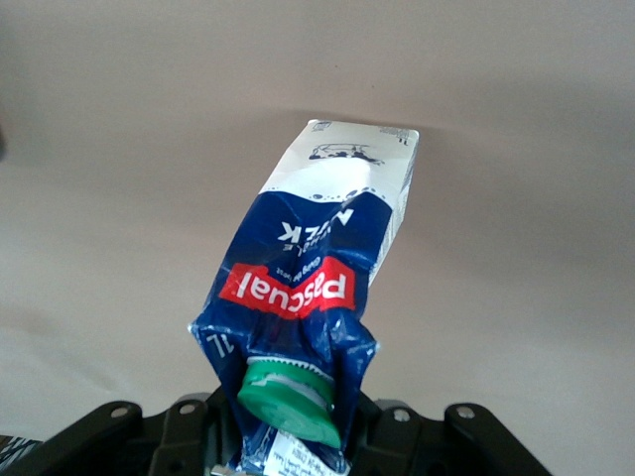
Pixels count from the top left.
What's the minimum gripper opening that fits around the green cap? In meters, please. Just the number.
0.025

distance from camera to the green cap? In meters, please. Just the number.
0.102

